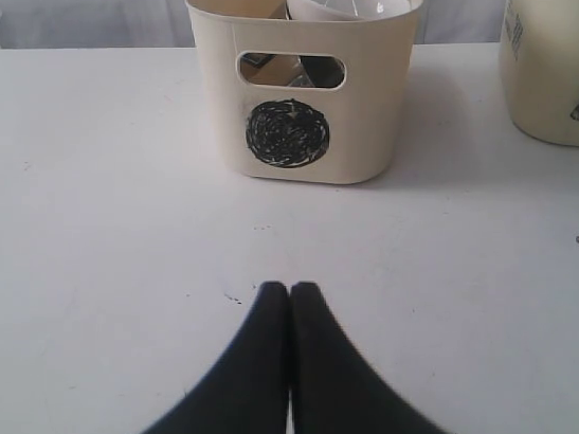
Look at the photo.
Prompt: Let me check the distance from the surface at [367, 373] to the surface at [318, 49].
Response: approx. 297 mm

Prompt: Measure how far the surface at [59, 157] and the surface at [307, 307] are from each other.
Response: approx. 442 mm

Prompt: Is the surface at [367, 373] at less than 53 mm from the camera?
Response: no

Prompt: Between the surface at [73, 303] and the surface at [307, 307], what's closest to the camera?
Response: the surface at [307, 307]

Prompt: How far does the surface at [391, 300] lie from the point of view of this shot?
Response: approx. 340 mm

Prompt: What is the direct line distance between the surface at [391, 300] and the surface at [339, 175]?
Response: approx. 126 mm

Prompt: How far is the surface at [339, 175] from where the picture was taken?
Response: approx. 427 mm

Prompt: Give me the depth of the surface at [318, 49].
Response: approx. 345 mm

